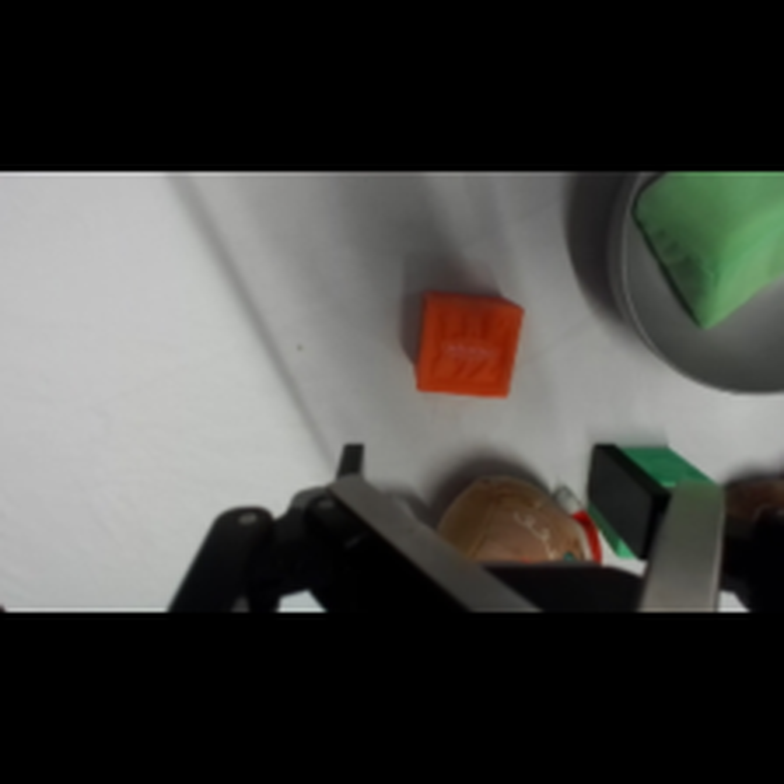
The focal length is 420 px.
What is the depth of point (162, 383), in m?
0.314
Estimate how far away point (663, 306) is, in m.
0.282
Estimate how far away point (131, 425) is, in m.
0.325
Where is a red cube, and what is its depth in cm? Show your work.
Position in the image: (470, 344)
Opposite edges: (462, 393), (474, 295)
Span in the image = sqrt((474 - 462)^2 + (393 - 295)^2) = 99 px
Actual span: about 5.8 cm
Distance = focal length * actual span / span in the image = 420 * 5.8 / 99 = 24.6 cm
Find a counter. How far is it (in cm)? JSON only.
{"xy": [159, 386], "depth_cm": 31.5}
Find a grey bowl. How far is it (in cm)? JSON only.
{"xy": [617, 264], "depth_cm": 23.1}
